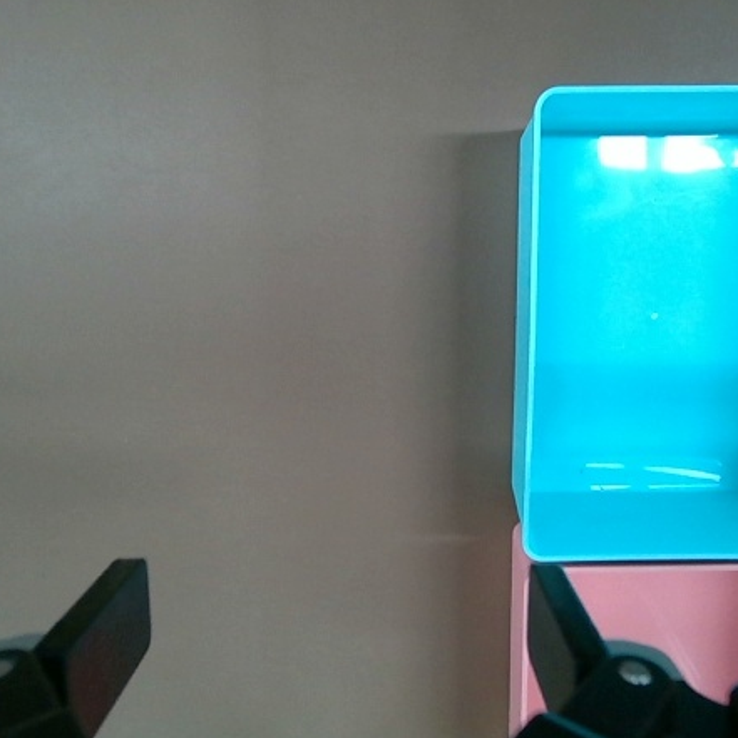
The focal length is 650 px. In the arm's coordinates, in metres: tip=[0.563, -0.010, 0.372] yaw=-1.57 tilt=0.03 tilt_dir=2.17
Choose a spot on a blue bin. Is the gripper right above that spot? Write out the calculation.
Blue bin: at (526, 358)
Spot straight below the gripper: (382, 354)
Offset right in the image ≈ 0.101 m
Offset up in the image ≈ 0.009 m
Image right, in the arm's axes = (cos(yaw), sin(yaw)) = (cos(-1.57), sin(-1.57)) = (0.001, -1.000)
Image up, in the arm's axes = (-sin(yaw), cos(yaw)) = (1.000, 0.001)
Move = offset right · image right + offset up · image up = 0.101 · (0.001, -1.000) + 0.009 · (1.000, 0.001) = (0.009, -0.101) m
New position = tip + move = (0.563, -0.010) + (0.009, -0.101) = (0.572, -0.111) m
Distance to move = √(0.009² + (-0.101)²) = 0.101 m
Lined up (within 0.02 m)? 0.101 ≥ 0.02, so no
